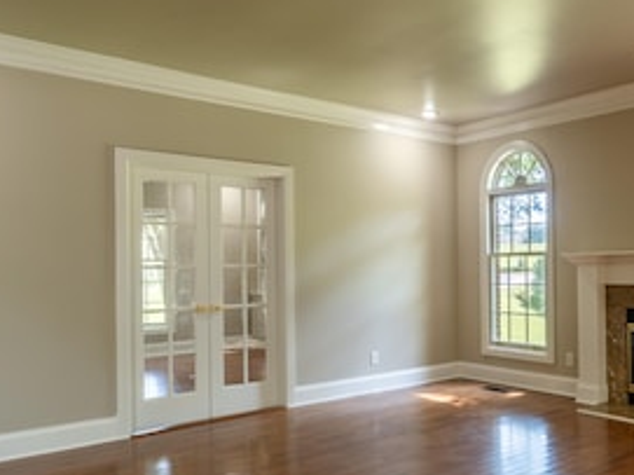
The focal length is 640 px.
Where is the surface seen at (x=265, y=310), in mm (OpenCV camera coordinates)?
(-401, 657, 5945)

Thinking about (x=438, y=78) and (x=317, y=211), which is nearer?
(x=438, y=78)

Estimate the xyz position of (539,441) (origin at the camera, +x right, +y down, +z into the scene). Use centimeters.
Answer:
(159, 146, 428)

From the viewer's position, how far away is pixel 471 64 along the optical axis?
478 centimetres

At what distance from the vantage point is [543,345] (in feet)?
19.7

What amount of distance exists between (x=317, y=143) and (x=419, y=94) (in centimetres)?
109

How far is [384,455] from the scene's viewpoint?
424cm

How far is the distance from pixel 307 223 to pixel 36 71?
2.33 m

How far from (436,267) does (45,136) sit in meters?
3.75

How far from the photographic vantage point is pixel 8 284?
190 inches

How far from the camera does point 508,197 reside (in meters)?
6.47

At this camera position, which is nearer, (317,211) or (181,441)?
(181,441)

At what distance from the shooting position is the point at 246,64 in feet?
16.9

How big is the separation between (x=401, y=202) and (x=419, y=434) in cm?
264

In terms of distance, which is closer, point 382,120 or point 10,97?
point 10,97

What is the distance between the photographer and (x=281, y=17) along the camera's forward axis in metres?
4.13

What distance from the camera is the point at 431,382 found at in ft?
21.9

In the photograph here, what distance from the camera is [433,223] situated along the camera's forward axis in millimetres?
6815

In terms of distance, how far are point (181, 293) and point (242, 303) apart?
0.56 meters

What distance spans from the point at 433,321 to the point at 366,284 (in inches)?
38.7

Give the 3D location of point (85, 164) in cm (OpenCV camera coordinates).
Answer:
(-159, -51, 513)
